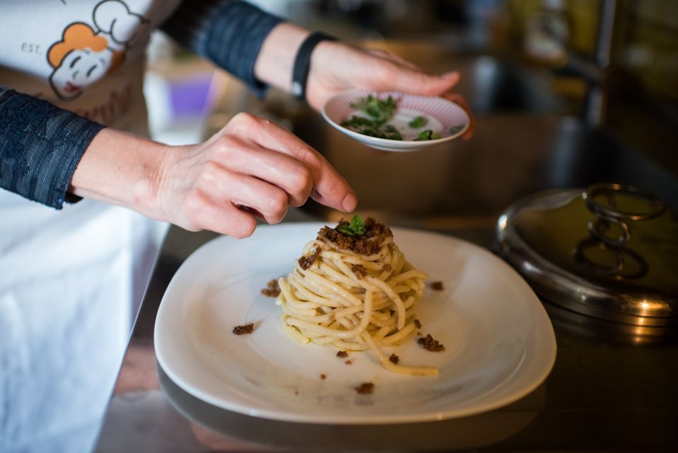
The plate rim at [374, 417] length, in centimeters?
around 23.8 cm
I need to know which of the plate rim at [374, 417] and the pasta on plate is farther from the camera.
the pasta on plate
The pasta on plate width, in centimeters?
around 9.5 cm
